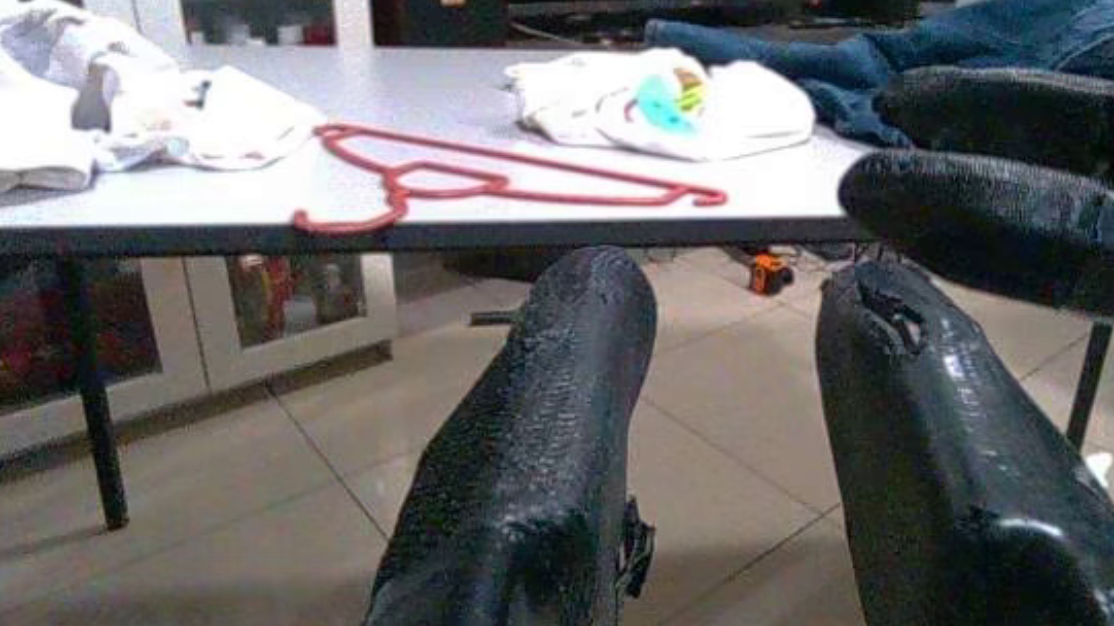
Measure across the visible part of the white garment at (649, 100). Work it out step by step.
Real size ≈ 27.0 cm
Edges: (509, 83), (814, 121)
Size in pixels = √((814 - 509)² + (121 - 83)²) = 307 px
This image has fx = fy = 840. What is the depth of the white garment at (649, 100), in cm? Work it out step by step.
Distance = focal length × real size / size in pixels = 840 × 27.0 / 307 = 73.9 cm
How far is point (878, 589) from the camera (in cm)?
7.6
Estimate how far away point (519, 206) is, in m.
0.54
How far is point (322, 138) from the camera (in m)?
0.68
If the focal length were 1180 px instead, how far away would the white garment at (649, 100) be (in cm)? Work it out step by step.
Distance = focal length × real size / size in pixels = 1180 × 27.0 / 307 = 103.8 cm
